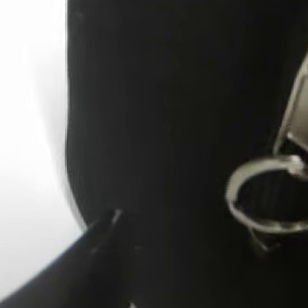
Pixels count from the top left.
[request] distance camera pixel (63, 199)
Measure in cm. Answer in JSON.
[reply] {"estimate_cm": 16.8}
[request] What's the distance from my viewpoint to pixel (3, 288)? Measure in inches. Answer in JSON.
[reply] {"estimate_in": 6.0}
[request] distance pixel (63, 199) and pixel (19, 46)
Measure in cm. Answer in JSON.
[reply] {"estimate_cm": 7.3}
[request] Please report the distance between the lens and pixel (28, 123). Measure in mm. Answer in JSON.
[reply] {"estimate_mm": 183}
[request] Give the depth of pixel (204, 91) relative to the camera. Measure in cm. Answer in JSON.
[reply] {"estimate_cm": 13.7}
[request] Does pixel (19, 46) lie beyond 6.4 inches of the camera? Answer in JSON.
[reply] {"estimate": true}
